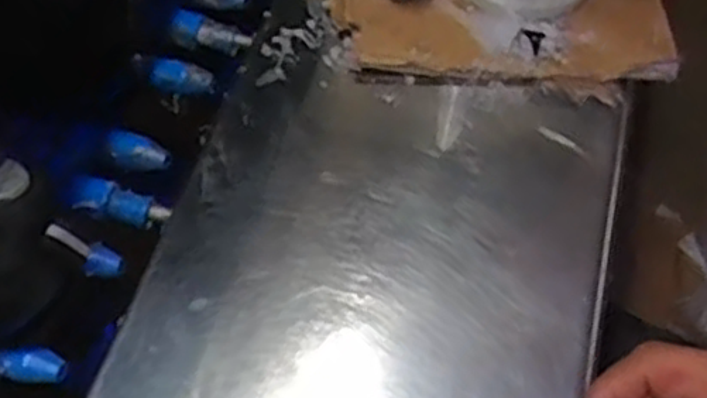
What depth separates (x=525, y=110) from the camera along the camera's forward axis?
52.4cm

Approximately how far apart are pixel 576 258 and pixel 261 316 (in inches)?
6.49

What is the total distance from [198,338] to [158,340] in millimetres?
19

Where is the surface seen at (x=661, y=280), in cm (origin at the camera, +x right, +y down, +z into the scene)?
(43.4, 11.4, 128.0)

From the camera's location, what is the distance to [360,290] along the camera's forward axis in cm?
46.3

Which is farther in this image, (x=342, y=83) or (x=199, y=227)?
(x=342, y=83)

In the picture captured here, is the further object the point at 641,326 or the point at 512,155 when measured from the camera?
the point at 641,326

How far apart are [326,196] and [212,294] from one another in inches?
3.28

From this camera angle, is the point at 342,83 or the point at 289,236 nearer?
the point at 289,236

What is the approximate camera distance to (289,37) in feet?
1.824

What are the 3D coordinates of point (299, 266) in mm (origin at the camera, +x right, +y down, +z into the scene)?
(-28, 35, 473)

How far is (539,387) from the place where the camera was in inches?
17.11

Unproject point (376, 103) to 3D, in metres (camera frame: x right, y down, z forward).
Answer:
(0.013, -0.056, 0.527)

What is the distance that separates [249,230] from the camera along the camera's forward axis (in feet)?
1.582

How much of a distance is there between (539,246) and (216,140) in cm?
18.8

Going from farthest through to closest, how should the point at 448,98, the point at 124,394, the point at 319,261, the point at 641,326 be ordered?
the point at 641,326
the point at 448,98
the point at 319,261
the point at 124,394

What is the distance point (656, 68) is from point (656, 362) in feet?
0.733

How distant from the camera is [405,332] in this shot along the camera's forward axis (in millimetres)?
451

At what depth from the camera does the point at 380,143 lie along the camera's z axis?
0.513 meters

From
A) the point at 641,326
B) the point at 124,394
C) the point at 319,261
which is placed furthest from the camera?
the point at 641,326

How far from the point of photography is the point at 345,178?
1.645ft

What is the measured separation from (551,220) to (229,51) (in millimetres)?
245

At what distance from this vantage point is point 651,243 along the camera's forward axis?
1287 mm
